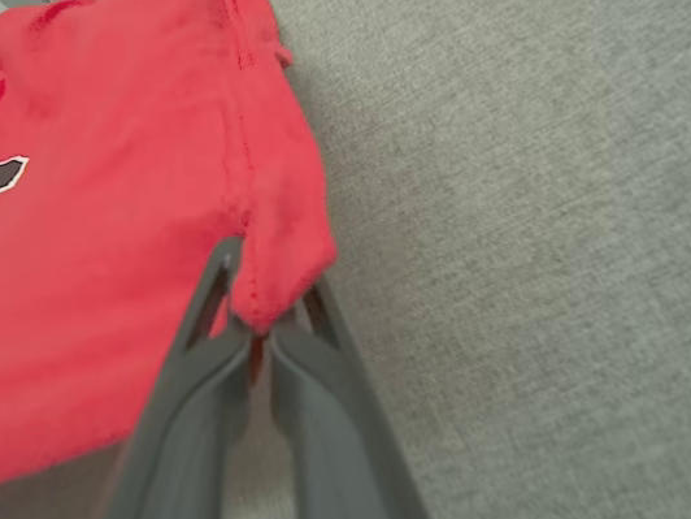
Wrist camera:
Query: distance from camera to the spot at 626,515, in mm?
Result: Approximately 120 millimetres.
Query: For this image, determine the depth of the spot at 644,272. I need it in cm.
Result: Approximately 13.5 centimetres.
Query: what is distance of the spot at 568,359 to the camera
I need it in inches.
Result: Approximately 5.3 inches.
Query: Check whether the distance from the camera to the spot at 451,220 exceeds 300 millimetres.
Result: No.
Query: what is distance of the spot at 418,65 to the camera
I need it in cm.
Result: Approximately 18.7 centimetres.
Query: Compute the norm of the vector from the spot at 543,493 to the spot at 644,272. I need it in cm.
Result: Approximately 4.6 centimetres.
